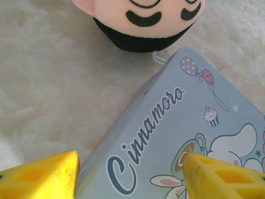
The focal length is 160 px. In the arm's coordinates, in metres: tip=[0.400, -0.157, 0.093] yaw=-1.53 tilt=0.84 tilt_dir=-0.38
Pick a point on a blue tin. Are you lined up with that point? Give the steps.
Blue tin: at (174, 124)
Where the gripper would land if lowered straight down: (129, 159)
Offset right in the image ≈ 0.033 m
Offset up in the image ≈ 0.023 m
Image right, in the arm's axes = (cos(yaw), sin(yaw)) = (cos(-1.53), sin(-1.53)) = (0.041, -0.999)
Image up, in the arm's axes = (-sin(yaw), cos(yaw)) = (0.999, 0.041)
Move = offset right × image right + offset up × image up = 0.033 × (0.041, -0.999) + 0.023 × (0.999, 0.041) = (0.024, -0.032) m
New position = tip + move = (0.400, -0.157) + (0.024, -0.032) = (0.424, -0.189) m
Distance to move = √(0.024² + (-0.032)²) = 0.040 m
Lined up (within 0.02 m)? 0.040 ≥ 0.02, so no
